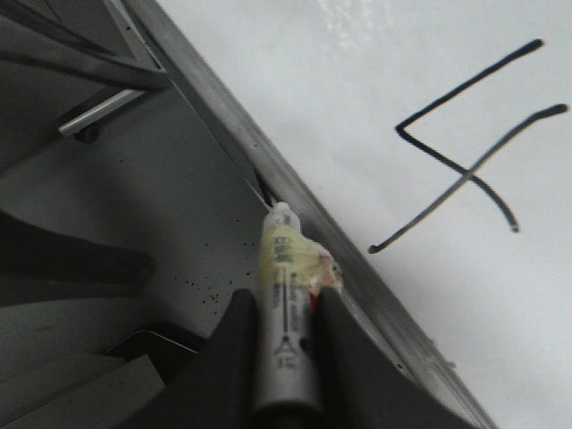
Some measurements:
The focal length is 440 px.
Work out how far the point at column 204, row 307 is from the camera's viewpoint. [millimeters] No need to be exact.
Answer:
About 1156 millimetres.
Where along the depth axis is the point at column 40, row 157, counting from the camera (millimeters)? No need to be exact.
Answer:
Depth: 1305 millimetres.
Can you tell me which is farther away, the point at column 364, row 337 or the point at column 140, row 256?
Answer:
It would be the point at column 140, row 256.
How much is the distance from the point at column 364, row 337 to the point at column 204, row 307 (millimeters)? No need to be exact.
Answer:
1120 millimetres or so.
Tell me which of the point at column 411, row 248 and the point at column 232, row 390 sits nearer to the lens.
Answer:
The point at column 232, row 390 is in front.
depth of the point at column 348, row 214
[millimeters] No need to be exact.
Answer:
Approximately 241 millimetres.
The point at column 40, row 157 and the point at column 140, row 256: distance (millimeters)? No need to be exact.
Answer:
Roughly 1347 millimetres in a straight line.
